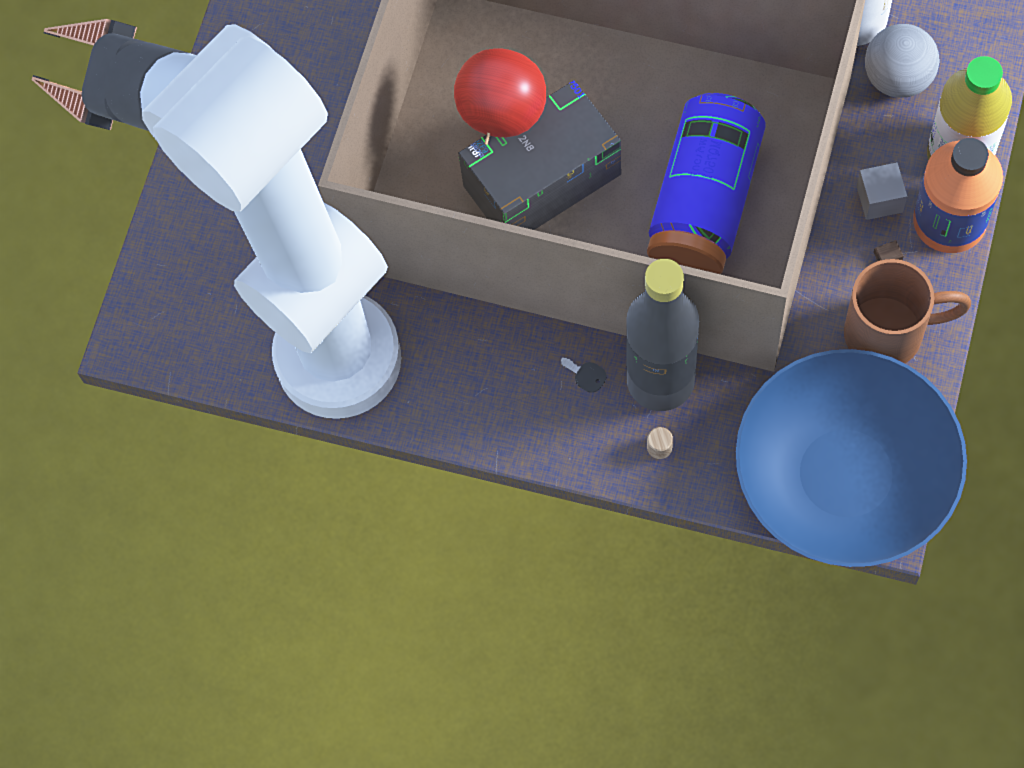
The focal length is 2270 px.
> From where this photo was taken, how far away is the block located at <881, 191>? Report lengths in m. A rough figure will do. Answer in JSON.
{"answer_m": 2.0}
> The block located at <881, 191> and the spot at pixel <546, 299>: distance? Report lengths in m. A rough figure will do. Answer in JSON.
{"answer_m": 0.3}
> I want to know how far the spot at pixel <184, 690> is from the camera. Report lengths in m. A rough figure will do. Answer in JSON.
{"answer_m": 2.8}
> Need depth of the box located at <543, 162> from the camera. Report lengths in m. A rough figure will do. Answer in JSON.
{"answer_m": 2.0}
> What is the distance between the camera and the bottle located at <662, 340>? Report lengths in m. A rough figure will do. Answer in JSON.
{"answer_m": 1.8}
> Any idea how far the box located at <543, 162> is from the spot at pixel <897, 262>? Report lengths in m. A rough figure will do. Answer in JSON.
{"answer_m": 0.3}
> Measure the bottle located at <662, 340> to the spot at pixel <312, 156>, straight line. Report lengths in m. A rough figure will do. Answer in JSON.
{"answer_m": 0.4}
